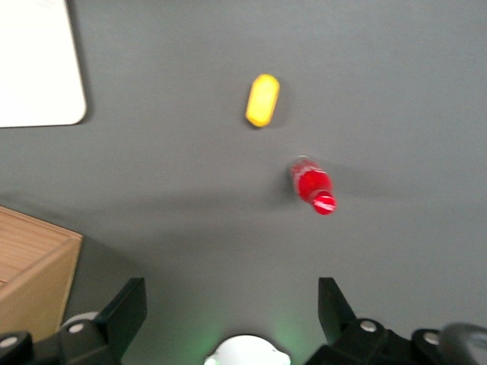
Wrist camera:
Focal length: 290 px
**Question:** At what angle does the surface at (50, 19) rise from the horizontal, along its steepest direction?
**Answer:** 1 degree.

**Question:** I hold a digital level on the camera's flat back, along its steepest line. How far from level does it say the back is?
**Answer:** 17 degrees.

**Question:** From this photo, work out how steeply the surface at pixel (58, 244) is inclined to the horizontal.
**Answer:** 89 degrees.

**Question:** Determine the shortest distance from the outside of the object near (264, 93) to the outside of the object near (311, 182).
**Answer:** 8.2 cm.

